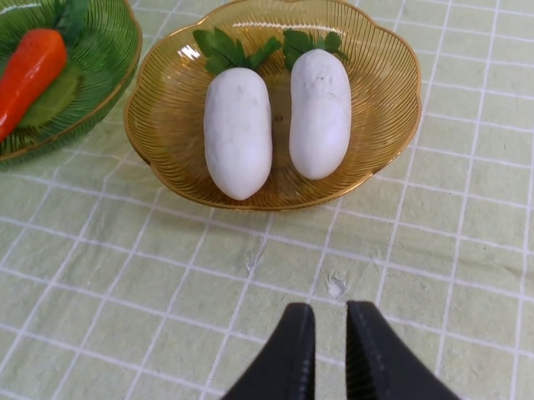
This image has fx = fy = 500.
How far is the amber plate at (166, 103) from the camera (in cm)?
41.7
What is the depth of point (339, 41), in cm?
46.9
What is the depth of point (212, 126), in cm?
39.2
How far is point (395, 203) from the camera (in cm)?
40.3
